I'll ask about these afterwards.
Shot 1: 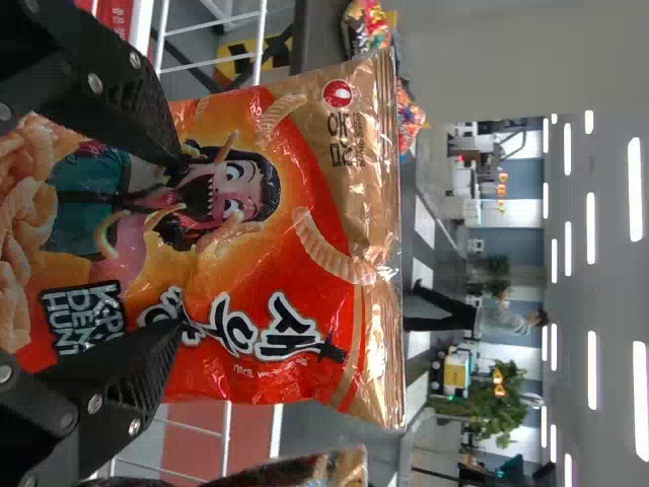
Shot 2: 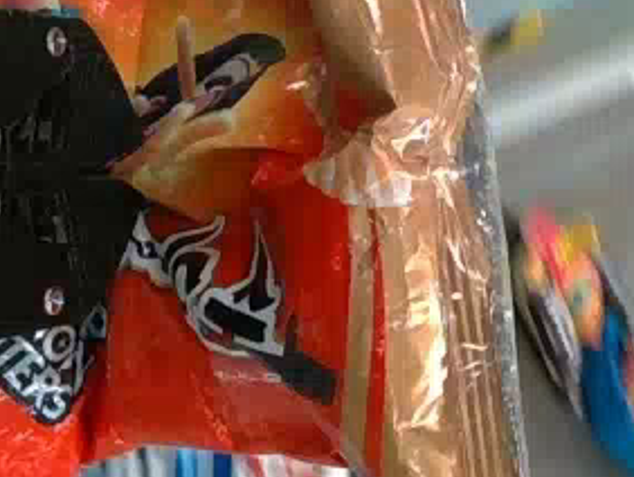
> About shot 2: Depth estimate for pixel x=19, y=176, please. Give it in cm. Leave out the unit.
14.5
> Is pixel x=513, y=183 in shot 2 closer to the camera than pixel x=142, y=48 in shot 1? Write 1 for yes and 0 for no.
0
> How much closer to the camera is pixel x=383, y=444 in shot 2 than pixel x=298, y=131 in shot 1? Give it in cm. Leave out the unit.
2.2
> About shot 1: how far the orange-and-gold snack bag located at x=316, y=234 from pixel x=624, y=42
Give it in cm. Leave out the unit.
167.0
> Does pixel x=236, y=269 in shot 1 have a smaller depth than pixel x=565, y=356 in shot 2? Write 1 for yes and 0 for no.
1
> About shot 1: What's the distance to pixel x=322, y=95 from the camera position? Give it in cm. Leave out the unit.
16.7
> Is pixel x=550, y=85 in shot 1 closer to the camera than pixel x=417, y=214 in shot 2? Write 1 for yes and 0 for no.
0
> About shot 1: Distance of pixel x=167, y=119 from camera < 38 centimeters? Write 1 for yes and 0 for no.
1
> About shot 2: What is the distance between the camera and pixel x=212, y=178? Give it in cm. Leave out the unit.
16.7
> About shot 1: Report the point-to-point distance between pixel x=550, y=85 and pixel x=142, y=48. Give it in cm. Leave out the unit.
172.8
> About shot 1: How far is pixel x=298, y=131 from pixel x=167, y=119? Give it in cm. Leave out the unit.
5.1
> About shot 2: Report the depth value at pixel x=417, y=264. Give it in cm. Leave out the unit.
14.6
